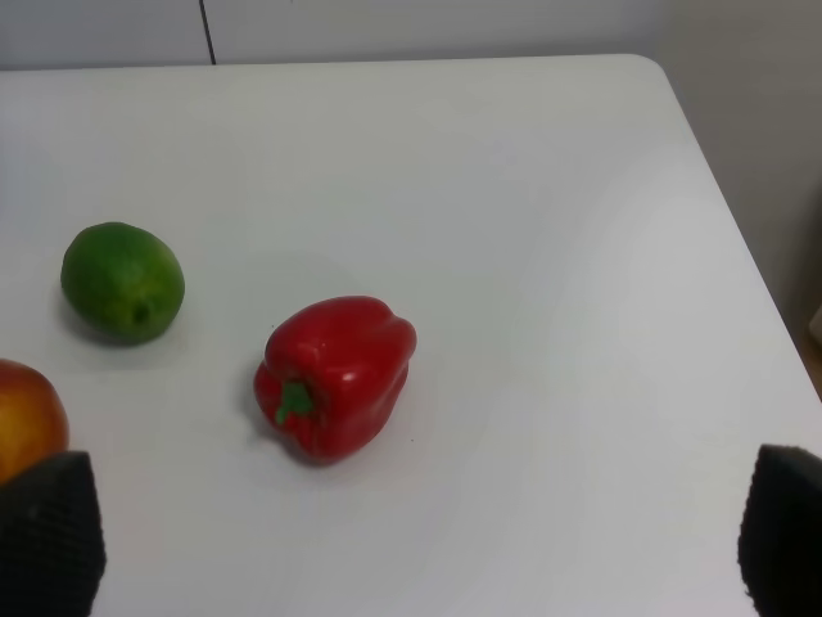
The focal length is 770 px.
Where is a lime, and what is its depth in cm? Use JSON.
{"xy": [121, 277], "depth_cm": 42.1}
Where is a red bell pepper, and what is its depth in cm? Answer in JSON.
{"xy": [329, 379], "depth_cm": 37.1}
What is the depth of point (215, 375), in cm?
44.7
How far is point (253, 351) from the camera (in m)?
0.459
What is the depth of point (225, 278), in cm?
49.8
